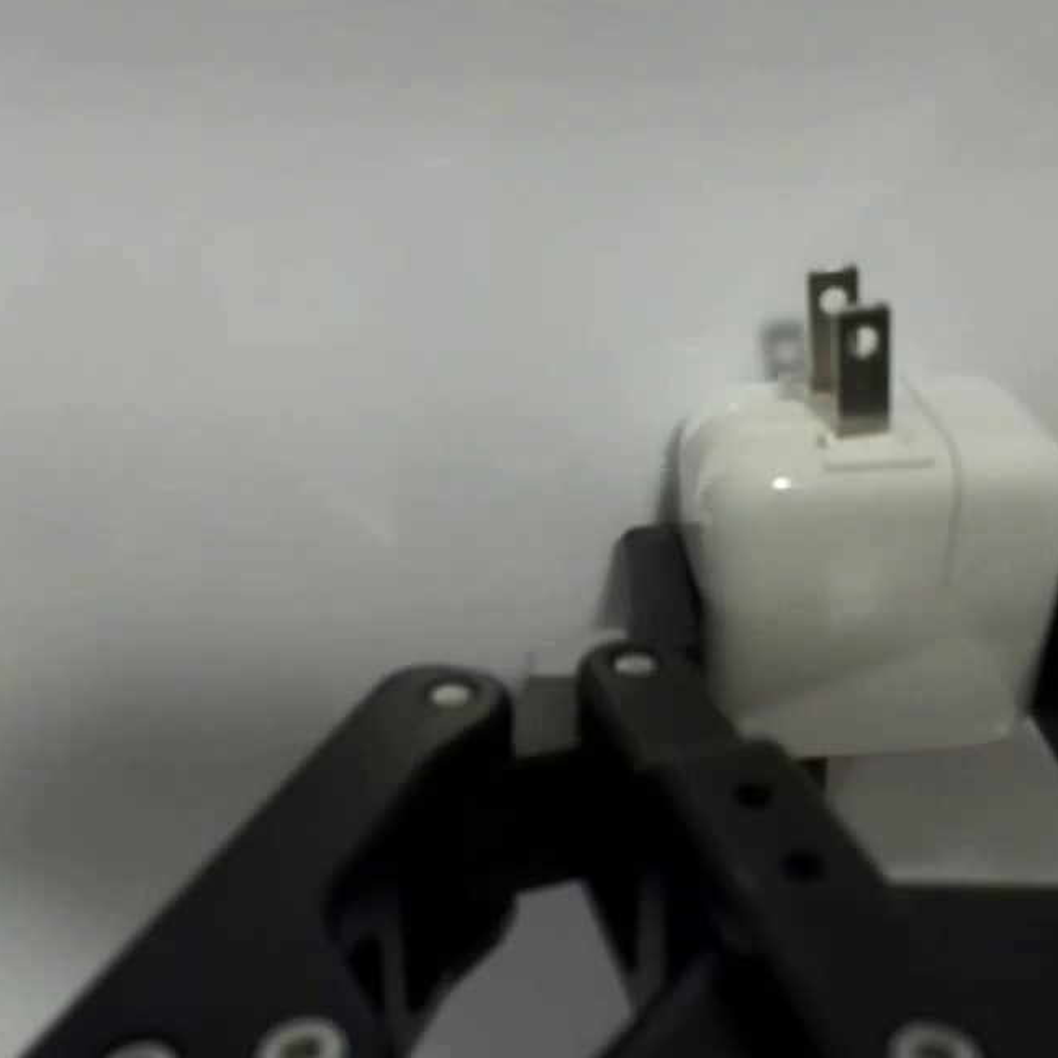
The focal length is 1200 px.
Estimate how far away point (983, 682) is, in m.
0.153
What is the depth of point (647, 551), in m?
0.157
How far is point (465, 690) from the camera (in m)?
0.118
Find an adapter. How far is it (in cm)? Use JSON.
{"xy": [877, 490], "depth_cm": 14.0}
